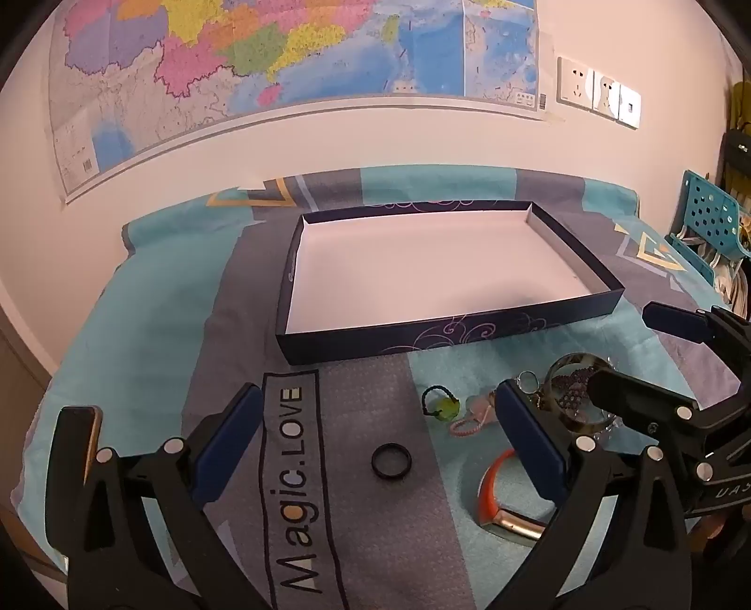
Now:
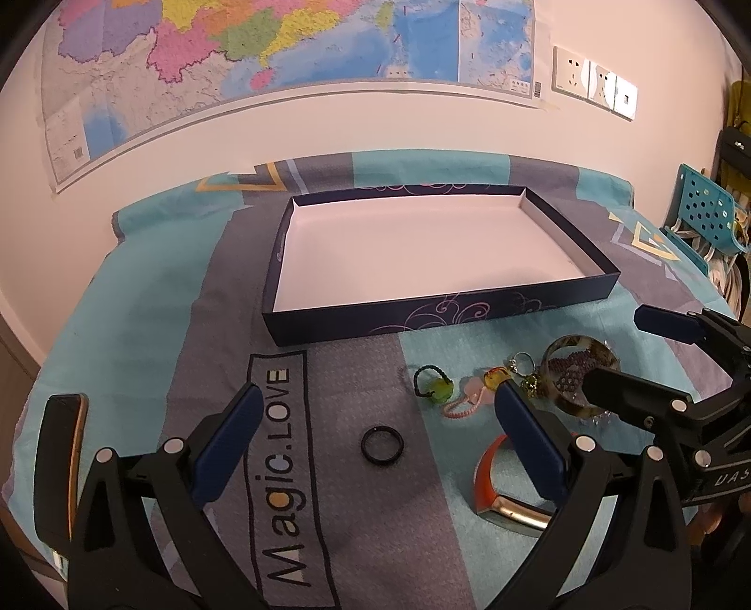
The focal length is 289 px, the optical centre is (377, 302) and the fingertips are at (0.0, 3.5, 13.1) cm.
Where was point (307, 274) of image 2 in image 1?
[318, 294]
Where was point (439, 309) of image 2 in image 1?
[447, 330]
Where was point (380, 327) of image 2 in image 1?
[390, 347]
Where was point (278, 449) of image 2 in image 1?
[292, 465]
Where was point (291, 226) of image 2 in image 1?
[302, 244]
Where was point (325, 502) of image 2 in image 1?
[337, 515]
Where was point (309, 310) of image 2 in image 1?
[321, 332]
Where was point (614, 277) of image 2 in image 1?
[618, 293]
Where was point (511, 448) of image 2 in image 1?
[515, 459]
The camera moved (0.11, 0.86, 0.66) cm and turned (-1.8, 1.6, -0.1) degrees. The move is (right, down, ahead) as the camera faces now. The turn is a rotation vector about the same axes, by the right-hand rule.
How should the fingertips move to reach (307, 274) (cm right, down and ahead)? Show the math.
Match in image 1: (318, 294)
Lens distortion: small
Corrected for the turn = (318, 294) rotated by (1.8, -1.6, 0.1) degrees = (309, 285)
Parallax in y = 285 - 274 = 11 px
Pixels from centre = 285 - 302 = -17 px
Depth = (focal length * move down - pixels from centre * move ahead) / parallax = (289 * 0.86 - (-17) * 0.66) / 11 = (248.54 - (-11.22)) / 11 = 259.76 / 11 = 23.6 cm
Right of the camera ~ -5.9 cm
Down from the camera ~ -2.4 cm
Offset = (right, down, depth) - fingertips = (-5.9, -2.4, 23.6) - (0.0, 3.5, 13.1) = (-5.9, -5.9, 10.5) cm
Would closing now pinch that exact spot? no
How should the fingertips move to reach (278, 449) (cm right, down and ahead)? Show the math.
Match in image 1: (292, 465)
Lens distortion: too large to triangulate
Depth by eye ~ 13.8 cm
Right of the camera ~ -5.5 cm
Down from the camera ~ 8.1 cm
Offset = (right, down, depth) - fingertips = (-5.5, 8.1, 13.8) - (0.0, 3.5, 13.1) = (-5.5, 4.6, 0.7) cm
Would closing now pinch that exact spot? no
